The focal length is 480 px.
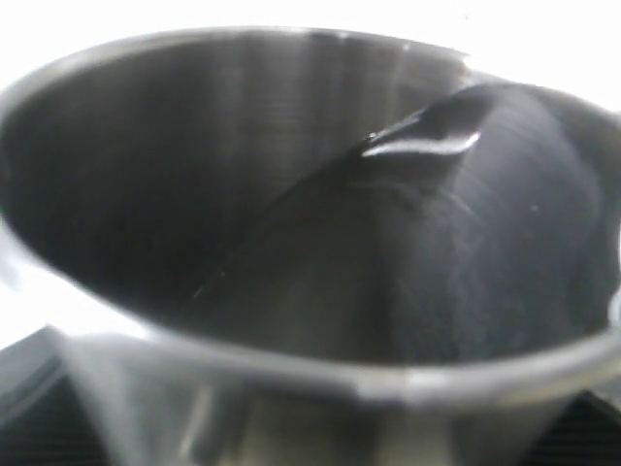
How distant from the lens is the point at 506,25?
1.967ft

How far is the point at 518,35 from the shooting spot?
56.9 centimetres

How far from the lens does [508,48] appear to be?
1.851ft

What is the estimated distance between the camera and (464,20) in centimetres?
68.2

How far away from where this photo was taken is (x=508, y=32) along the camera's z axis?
58.8 centimetres
